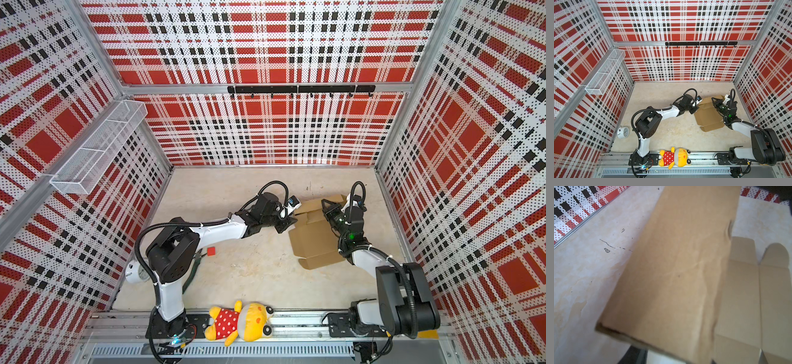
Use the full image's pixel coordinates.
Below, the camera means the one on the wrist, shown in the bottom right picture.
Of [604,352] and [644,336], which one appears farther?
[604,352]

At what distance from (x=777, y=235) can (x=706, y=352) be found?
0.345 meters

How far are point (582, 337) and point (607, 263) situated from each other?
0.150 m

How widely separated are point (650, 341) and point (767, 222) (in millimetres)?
396

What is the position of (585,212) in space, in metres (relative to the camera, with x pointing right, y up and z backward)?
(-0.323, 0.217, -0.345)

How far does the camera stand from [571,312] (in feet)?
0.624

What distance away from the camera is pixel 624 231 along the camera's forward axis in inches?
11.33

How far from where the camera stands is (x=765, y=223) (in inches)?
11.55

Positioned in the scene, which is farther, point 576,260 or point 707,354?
point 576,260

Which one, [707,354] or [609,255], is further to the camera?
[609,255]

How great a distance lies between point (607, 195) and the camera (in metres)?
0.384

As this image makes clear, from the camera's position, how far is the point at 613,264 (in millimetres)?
239

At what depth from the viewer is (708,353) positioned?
2.77 inches

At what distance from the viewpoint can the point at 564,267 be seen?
236 mm

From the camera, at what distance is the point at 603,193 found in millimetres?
373

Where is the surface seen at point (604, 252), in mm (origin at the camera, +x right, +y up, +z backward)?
(-186, 56, -255)

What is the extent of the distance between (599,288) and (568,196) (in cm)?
32.6
